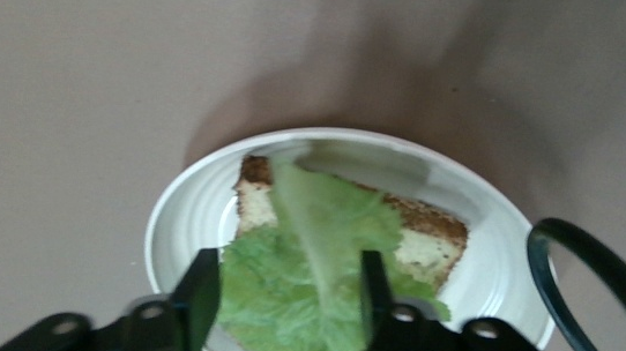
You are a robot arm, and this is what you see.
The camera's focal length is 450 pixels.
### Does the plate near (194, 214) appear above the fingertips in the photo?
yes

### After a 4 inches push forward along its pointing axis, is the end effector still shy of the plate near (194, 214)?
no

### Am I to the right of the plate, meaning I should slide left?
yes

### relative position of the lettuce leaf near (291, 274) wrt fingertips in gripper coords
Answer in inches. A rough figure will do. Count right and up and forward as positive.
[0, 0, 1]

